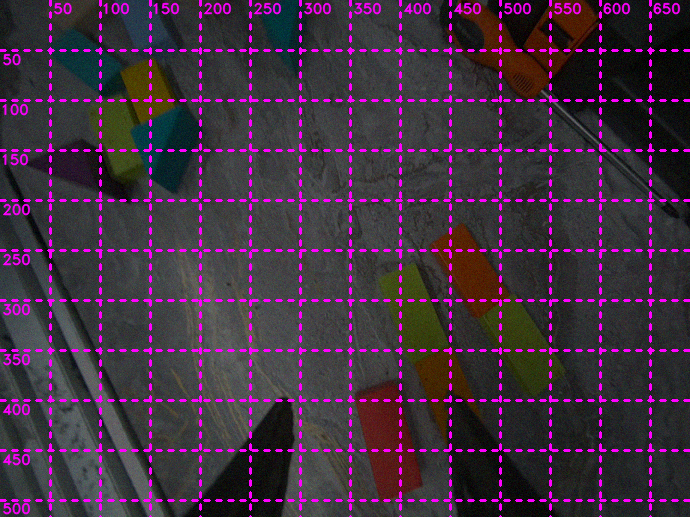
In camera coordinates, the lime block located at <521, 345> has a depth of 20.8 cm.
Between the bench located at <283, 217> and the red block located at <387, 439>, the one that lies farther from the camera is the bench.
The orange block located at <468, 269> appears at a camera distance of 21.8 cm.
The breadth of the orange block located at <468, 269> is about 3.1 cm.
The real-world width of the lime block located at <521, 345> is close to 3.3 cm.
